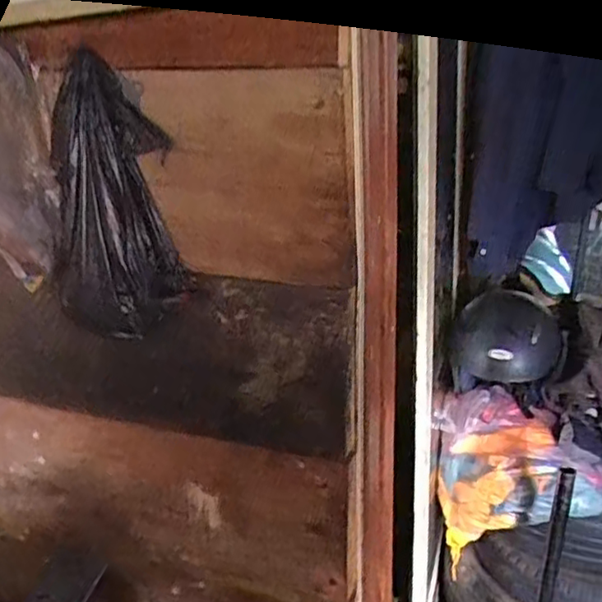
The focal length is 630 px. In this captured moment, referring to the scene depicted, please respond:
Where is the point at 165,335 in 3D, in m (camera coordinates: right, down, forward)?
(-0.131, 0.034, 0.613)

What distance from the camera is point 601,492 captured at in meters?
1.29

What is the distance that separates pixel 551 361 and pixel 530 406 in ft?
0.43

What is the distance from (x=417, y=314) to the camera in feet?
4.07

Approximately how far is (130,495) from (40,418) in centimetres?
14.3

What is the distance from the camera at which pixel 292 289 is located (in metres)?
0.58

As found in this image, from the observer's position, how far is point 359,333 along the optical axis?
61.4 centimetres

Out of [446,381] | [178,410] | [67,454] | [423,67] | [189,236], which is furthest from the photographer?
[446,381]

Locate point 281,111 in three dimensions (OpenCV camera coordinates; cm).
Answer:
(-1.5, -14.7, 48.9)

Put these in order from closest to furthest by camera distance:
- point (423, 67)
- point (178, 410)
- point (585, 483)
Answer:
point (178, 410)
point (423, 67)
point (585, 483)

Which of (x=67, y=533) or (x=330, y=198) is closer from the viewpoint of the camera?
(x=330, y=198)

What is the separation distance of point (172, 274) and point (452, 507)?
1.07m

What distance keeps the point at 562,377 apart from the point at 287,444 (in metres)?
0.92

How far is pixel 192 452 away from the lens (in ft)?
2.24

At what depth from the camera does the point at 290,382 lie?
61.6 cm

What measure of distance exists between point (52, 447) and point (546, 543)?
1067 mm

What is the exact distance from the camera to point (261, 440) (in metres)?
0.64

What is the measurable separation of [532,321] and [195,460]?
969 millimetres

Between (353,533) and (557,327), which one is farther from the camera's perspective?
(557,327)

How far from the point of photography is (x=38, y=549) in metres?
0.84

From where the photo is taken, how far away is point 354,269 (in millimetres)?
583

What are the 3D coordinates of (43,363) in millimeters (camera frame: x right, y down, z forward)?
(-292, 71, 719)

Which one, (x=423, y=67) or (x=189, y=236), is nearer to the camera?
(x=189, y=236)
